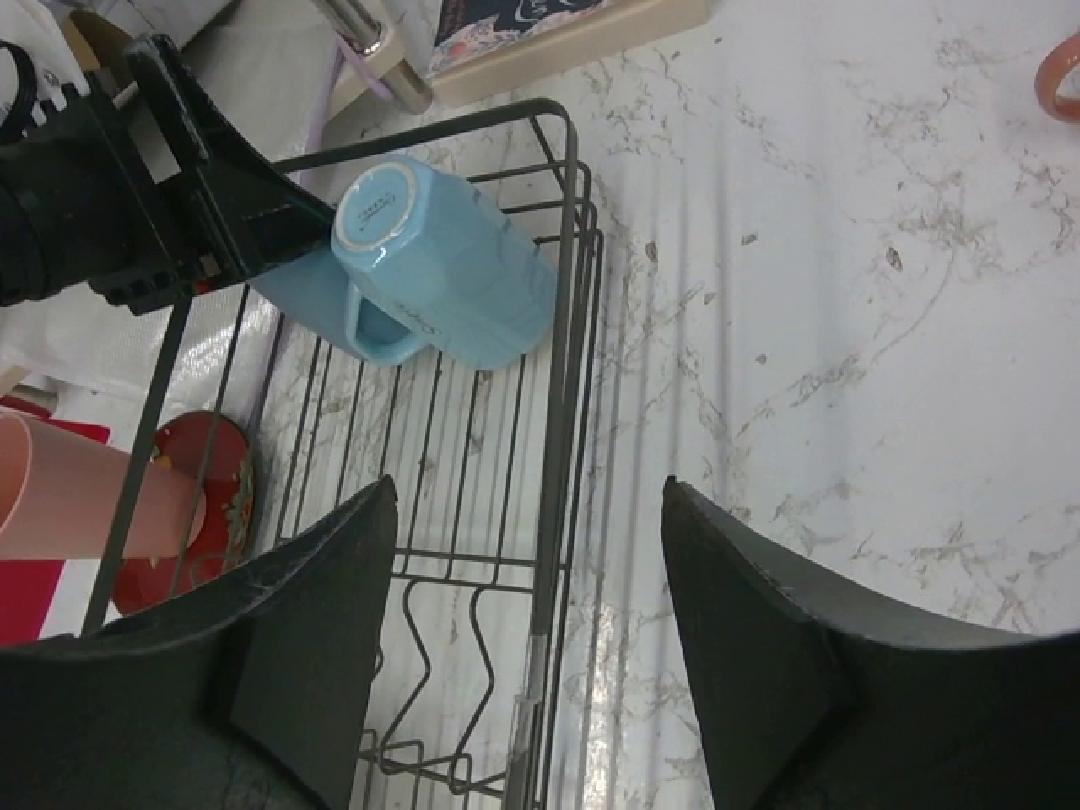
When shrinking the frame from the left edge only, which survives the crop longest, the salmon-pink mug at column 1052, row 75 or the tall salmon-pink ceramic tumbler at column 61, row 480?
the salmon-pink mug
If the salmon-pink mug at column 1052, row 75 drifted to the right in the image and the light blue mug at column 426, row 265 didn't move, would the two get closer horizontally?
no
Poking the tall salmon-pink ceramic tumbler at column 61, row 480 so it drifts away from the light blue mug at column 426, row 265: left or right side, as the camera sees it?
right
